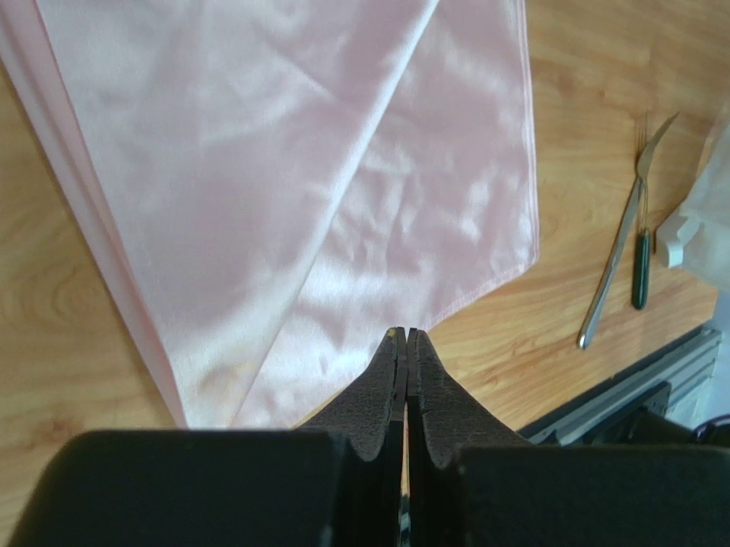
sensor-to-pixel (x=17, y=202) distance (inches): 6
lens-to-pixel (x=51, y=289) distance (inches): 7
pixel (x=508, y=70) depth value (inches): 11
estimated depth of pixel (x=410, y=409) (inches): 3
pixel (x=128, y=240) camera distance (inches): 7
